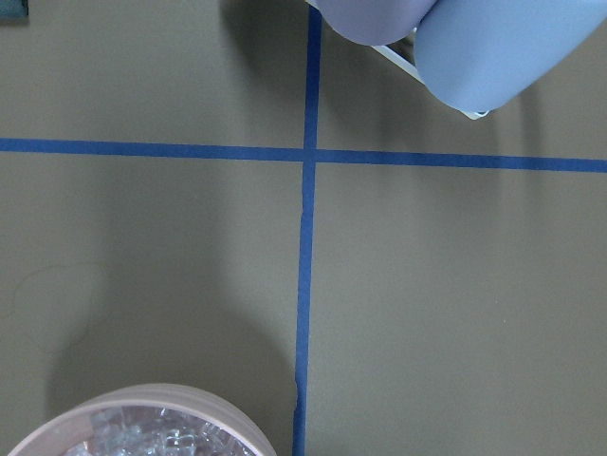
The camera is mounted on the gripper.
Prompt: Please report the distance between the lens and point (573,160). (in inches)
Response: About 14 in from the camera.

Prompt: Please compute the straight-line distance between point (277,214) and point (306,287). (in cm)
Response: Close to 6 cm.

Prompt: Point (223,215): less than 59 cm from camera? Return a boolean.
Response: True

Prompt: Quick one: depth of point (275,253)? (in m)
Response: Maybe 0.35 m.

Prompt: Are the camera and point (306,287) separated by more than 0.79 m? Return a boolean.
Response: False

